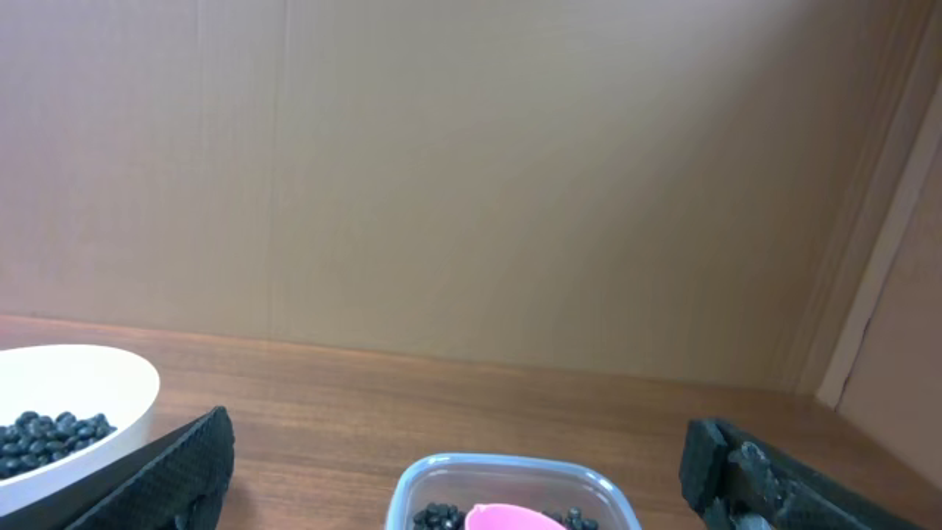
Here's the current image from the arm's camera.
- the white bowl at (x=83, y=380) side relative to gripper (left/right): left
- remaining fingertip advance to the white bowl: 23.0 cm
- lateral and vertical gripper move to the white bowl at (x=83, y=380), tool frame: left 30.7 cm; down 17.0 cm
